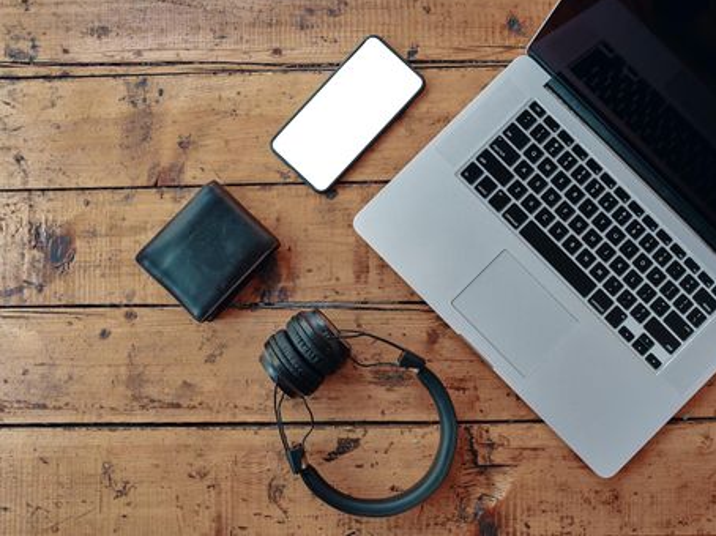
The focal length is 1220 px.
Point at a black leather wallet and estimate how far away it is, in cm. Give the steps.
Position in the image: (207, 251)
Edge pixels: (171, 294), (245, 208)
Span in the image = √((245 - 171)² + (294 - 208)²) = 113 px
Actual span ≈ 11.0 cm
Depth = focal length · actual span / span in the image = 1220 · 11.0 / 113 = 118.8 cm
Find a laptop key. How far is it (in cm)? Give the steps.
Position in the image: (557, 259)
Edge pixels: (524, 226), (590, 292)
Span in the image = √((590 - 524)² + (292 - 226)²) = 93 px
Actual span ≈ 9.0 cm
Depth = focal length · actual span / span in the image = 1220 · 9.0 / 93 = 118.1 cm
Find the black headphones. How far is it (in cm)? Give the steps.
Position in the image: (308, 372)
Edge pixels: (283, 330), (426, 497)
Span in the image = √((426 - 283)² + (497 - 330)²) = 220 px
Actual span ≈ 20.8 cm
Depth = focal length · actual span / span in the image = 1220 · 20.8 / 220 = 115.3 cm
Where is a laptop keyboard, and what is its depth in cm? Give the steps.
Position in the image: (595, 234)
Edge pixels: (497, 136), (693, 335)
Span in the image = √((693 - 497)² + (335 - 136)²) = 279 px
Actual span ≈ 26.9 cm
Depth = focal length · actual span / span in the image = 1220 · 26.9 / 279 = 117.6 cm
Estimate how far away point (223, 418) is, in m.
1.22
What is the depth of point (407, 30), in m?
1.24
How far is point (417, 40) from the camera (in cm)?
124.2
